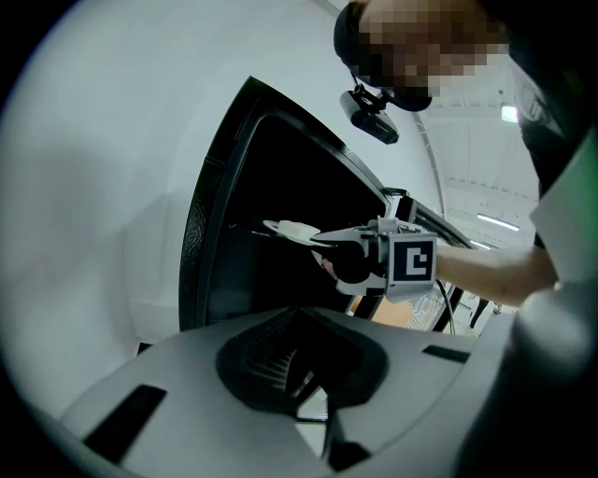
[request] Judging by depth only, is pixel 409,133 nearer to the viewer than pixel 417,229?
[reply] No.
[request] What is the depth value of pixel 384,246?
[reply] 15.1 centimeters.
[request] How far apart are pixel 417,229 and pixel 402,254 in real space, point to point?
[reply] 11.7 centimeters.
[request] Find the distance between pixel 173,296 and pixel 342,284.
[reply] 75.7 centimeters.
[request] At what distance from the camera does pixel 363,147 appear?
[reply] 89.9 centimeters.
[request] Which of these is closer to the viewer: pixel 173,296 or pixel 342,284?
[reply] Pixel 342,284.
